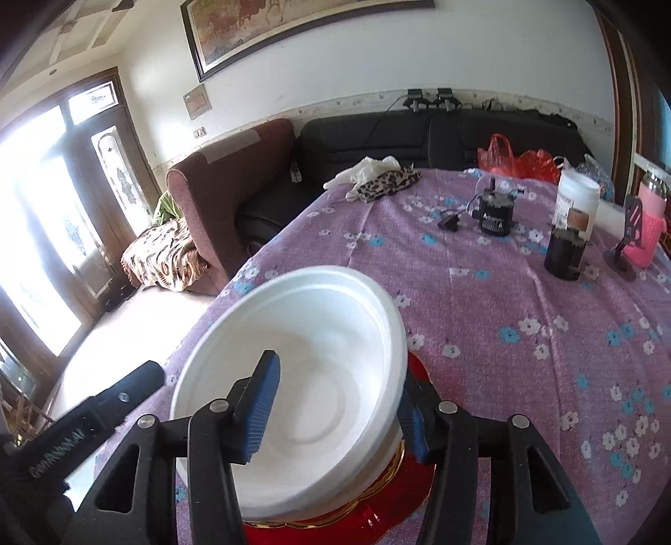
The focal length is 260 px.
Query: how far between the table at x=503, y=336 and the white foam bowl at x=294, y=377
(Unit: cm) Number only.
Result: 21.2
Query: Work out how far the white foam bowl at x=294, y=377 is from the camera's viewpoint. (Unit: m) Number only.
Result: 0.177
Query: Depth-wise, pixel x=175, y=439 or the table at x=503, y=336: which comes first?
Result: pixel x=175, y=439
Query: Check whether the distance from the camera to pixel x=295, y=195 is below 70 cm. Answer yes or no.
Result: No.
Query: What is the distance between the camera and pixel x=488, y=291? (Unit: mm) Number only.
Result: 268
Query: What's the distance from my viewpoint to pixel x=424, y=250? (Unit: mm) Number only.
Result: 355
